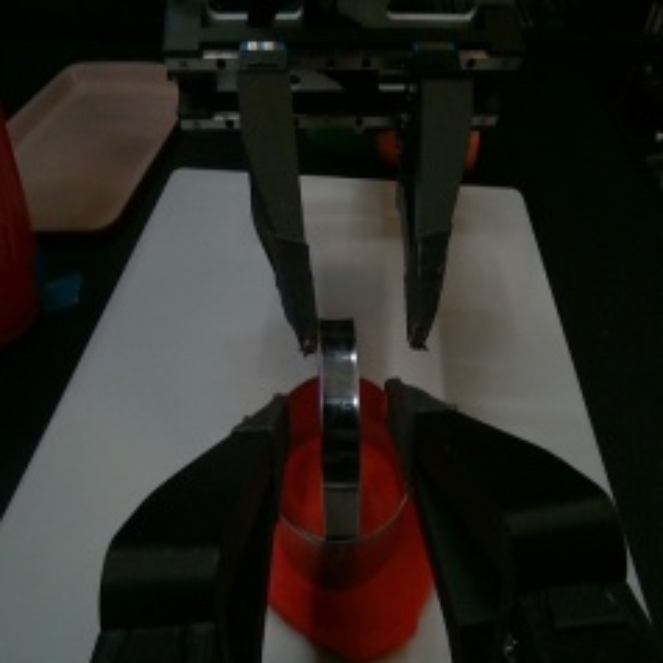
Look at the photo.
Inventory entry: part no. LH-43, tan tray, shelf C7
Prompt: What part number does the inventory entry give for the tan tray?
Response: The part number given is LH-43.

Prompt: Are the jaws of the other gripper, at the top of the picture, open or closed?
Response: They are open.

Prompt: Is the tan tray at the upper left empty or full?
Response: The tan tray looks empty.

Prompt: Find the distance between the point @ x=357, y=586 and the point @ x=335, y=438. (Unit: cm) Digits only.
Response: 5.6

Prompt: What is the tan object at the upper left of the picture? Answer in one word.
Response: Tray

